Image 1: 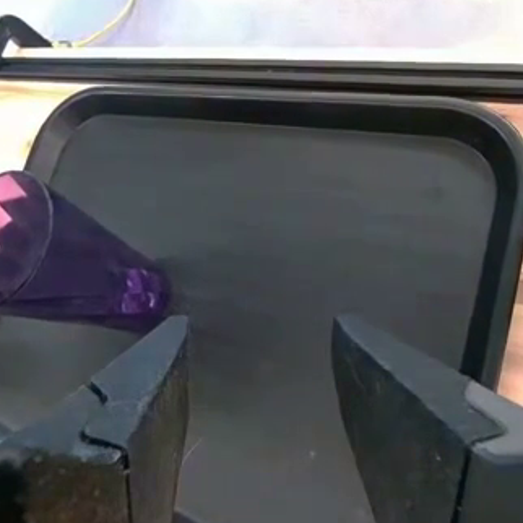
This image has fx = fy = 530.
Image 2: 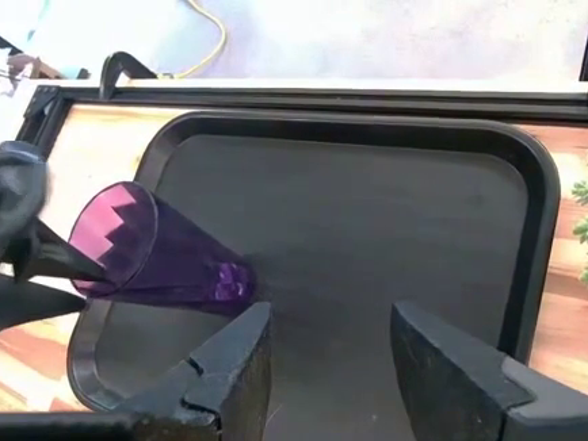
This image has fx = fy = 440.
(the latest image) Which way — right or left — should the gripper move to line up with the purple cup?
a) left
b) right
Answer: a
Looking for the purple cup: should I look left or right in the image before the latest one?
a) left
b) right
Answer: a
